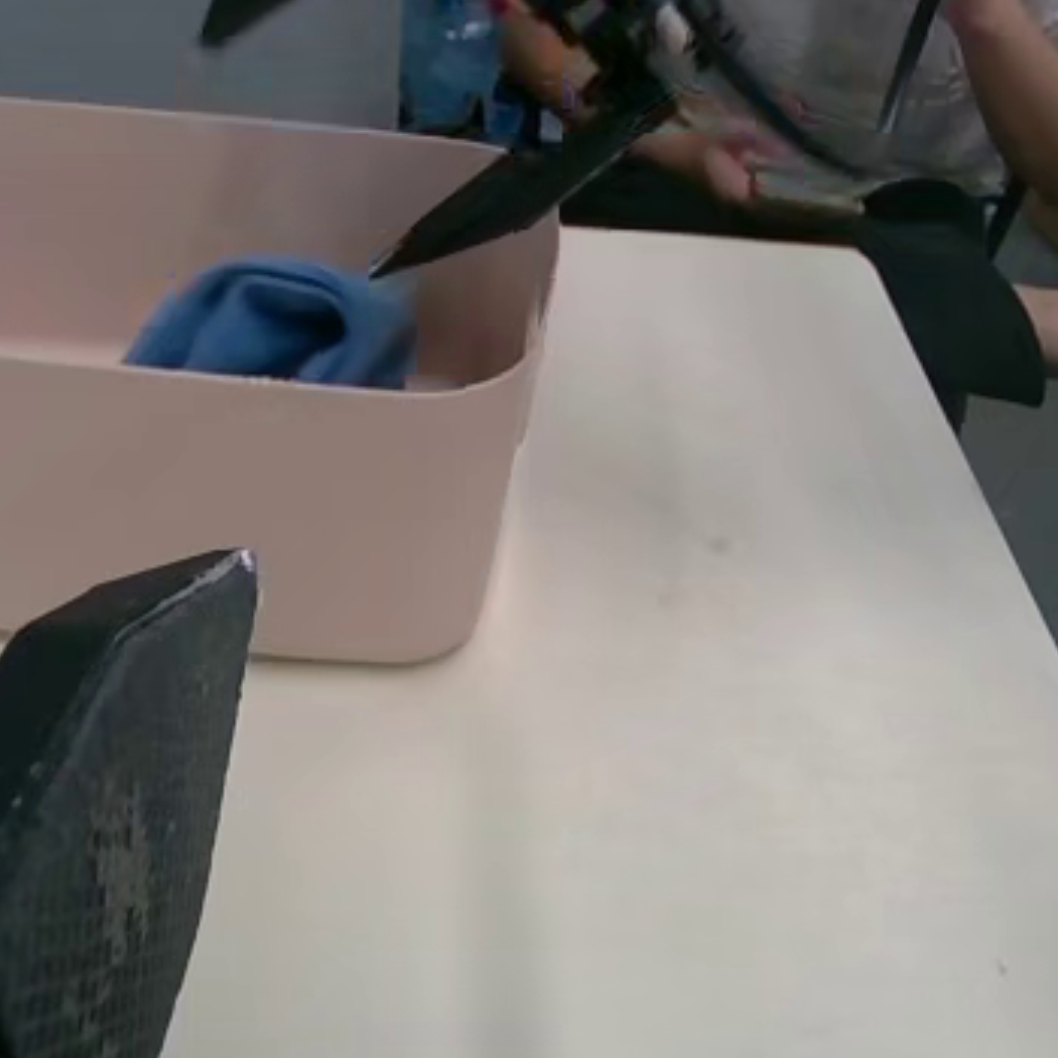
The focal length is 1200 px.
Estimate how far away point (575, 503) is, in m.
0.404
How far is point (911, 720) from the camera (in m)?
0.341
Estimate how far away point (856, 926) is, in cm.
28.3
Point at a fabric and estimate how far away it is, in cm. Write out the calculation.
Pixel: (276, 318)
Endpoints: (166, 308), (416, 331)
Size in the image = √((416 - 166)² + (331 - 308)²) = 251 px
Real size ≈ 7.1 cm
Depth = focal length · real size / size in the image = 1200 · 7.1 / 251 = 33.9 cm
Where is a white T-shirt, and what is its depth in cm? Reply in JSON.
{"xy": [820, 10], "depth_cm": 102.1}
